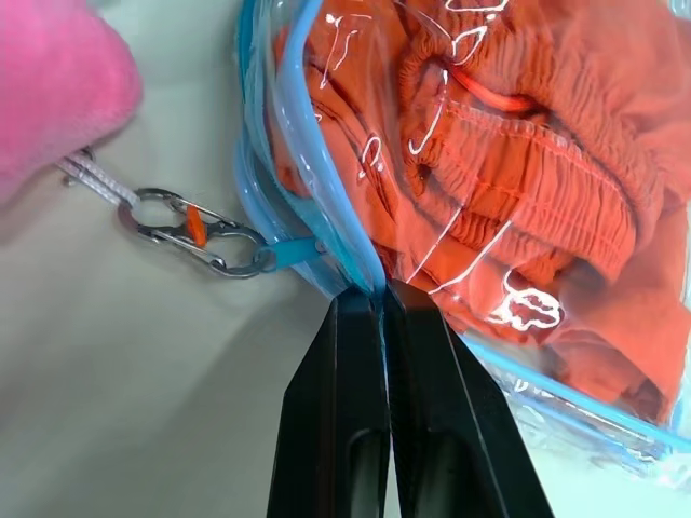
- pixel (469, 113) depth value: 4.2in
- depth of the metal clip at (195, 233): 4.5in
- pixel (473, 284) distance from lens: 4.5in
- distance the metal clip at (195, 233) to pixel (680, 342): 5.5in
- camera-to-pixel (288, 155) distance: 3.6in
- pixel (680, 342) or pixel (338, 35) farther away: pixel (680, 342)
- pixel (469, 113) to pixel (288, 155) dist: 1.9in
